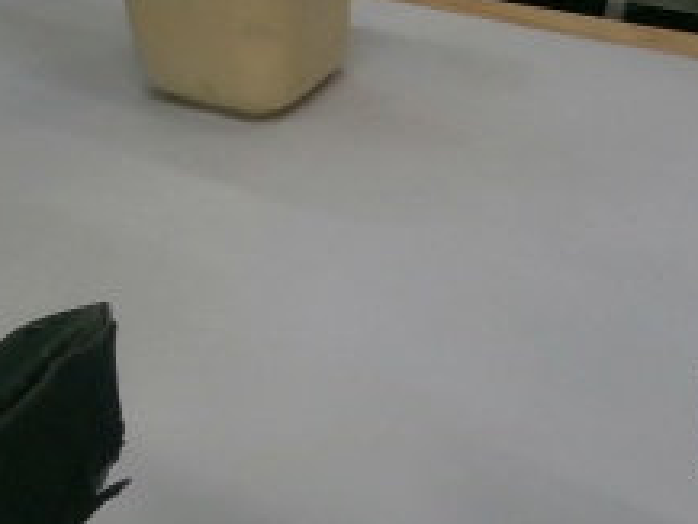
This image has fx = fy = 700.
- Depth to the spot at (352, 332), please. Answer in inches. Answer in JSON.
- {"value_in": 8.3}
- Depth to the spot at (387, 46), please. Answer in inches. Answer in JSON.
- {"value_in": 15.2}
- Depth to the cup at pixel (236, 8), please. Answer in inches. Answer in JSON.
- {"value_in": 11.1}
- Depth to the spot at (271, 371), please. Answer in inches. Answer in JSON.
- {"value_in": 7.8}
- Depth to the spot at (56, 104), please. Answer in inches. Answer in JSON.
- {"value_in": 13.0}
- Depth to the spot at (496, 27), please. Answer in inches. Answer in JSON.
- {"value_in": 16.3}
